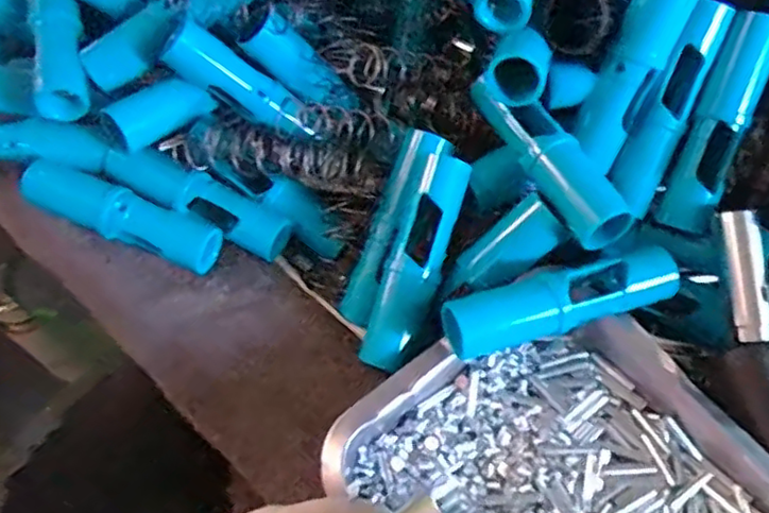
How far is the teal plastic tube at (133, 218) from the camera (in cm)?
39.9
